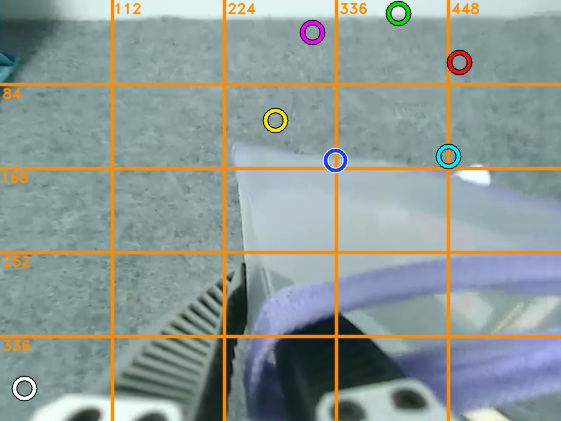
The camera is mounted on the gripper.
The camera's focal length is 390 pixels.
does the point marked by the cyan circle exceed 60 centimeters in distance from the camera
No
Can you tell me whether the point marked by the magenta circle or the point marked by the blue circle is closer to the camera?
The point marked by the blue circle
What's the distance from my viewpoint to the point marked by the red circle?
Approximately 39.0 centimeters
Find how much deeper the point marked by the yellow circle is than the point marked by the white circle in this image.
Approximately 12.6 centimeters
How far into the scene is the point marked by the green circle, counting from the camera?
Approximately 43.7 centimeters
